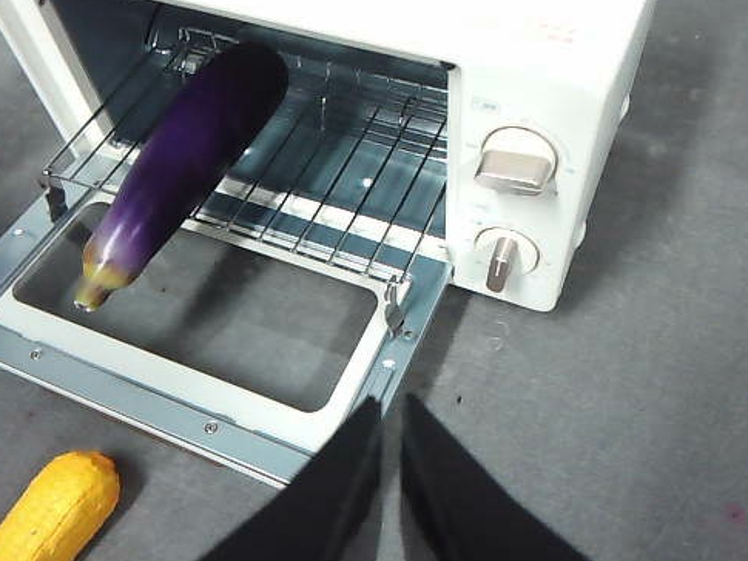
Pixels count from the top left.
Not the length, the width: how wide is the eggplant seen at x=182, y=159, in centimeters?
4.7 centimeters

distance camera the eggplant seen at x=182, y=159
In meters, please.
0.426 meters

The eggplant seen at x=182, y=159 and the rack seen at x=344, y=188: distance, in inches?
5.0 inches

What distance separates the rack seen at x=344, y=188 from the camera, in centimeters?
50.9 centimeters

